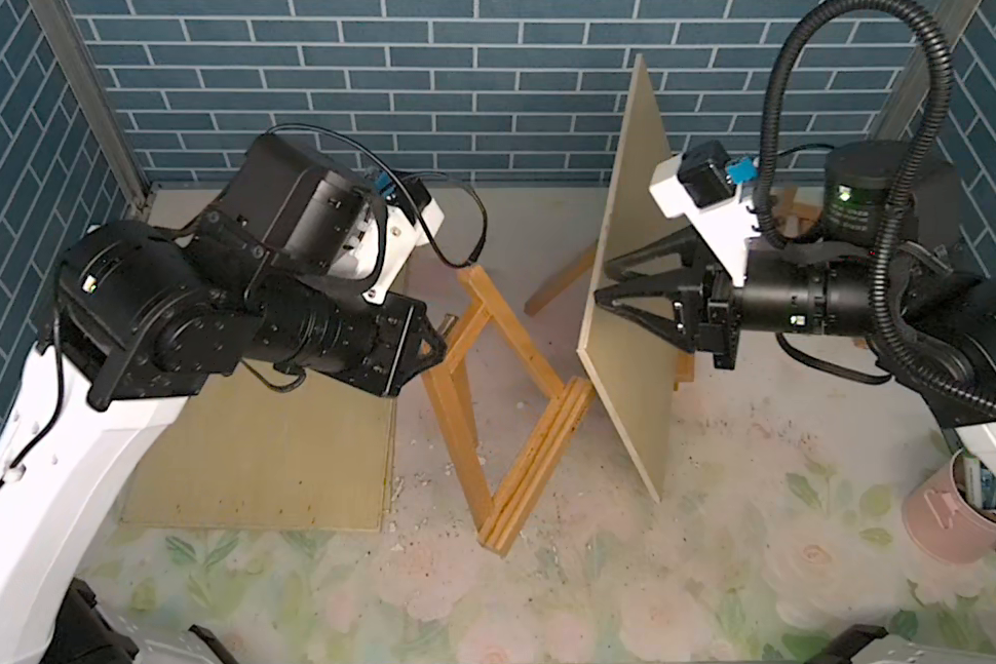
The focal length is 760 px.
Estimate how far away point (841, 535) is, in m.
0.890
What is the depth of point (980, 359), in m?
0.403
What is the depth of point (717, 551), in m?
0.872
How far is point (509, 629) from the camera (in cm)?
81.1
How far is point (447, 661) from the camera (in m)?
0.795
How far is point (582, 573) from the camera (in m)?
0.850
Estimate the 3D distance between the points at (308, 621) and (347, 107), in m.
0.700
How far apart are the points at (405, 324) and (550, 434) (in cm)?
30.9
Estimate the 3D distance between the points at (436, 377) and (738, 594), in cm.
49.8
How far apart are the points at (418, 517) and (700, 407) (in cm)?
38.9
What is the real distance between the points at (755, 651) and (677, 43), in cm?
76.3
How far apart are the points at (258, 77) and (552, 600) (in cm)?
80.3
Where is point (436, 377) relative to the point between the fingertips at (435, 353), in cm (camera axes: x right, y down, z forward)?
0.1, 1.8, 0.2
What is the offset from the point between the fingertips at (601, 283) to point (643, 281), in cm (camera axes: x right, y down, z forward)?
2.2, -0.3, -4.5
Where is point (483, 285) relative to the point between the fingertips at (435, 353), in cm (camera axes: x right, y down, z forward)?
3.7, -5.1, 3.4
